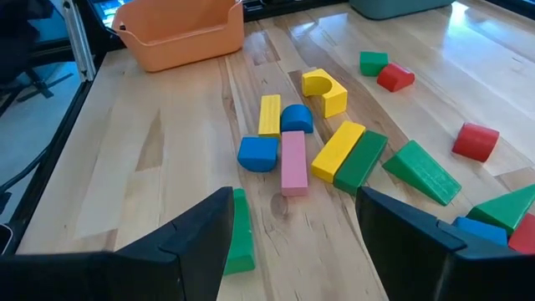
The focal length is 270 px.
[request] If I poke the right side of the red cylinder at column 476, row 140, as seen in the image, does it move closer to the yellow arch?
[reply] yes
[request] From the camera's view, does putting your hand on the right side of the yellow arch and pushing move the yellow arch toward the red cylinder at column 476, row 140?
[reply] no
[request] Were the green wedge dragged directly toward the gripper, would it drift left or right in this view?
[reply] left
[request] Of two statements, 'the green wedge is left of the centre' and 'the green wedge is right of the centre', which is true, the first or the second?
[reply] the second
